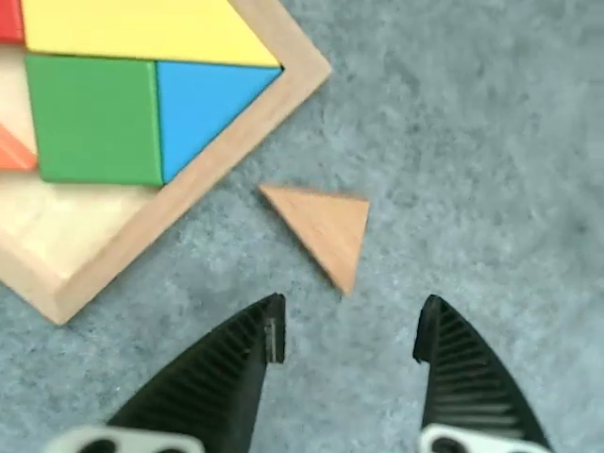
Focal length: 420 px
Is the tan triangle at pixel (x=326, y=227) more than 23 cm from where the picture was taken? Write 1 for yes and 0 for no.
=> 0
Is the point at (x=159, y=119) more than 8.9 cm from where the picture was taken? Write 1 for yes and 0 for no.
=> 1
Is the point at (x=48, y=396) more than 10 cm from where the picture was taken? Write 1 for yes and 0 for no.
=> 1
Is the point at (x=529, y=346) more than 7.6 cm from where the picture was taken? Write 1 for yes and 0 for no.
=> 1
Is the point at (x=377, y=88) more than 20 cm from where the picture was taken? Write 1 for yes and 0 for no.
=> 0
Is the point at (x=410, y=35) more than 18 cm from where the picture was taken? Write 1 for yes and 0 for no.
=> 0
